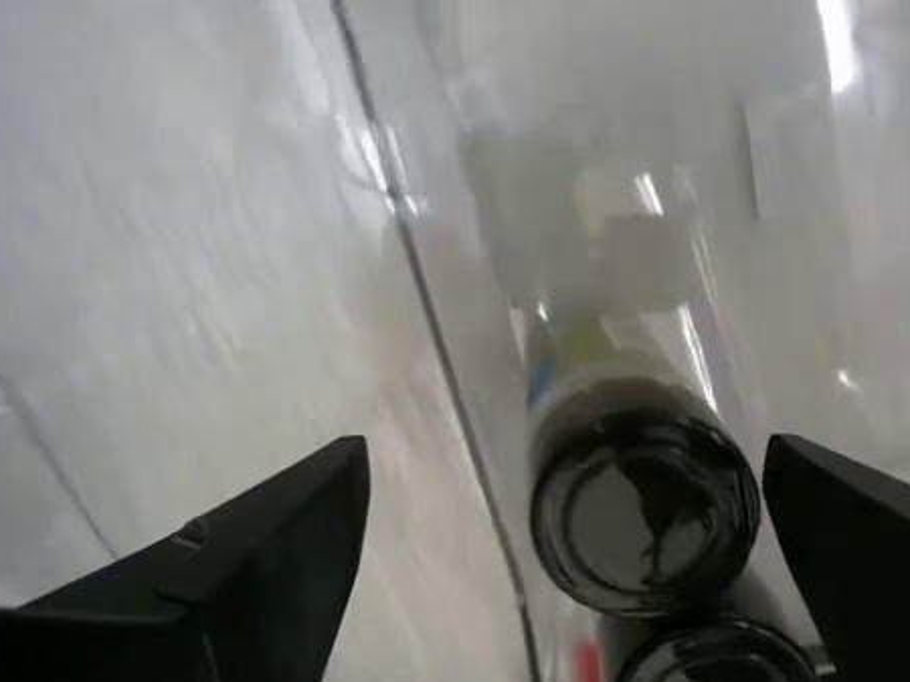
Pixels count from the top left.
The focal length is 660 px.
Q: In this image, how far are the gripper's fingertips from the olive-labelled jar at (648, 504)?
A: 0.8 inches
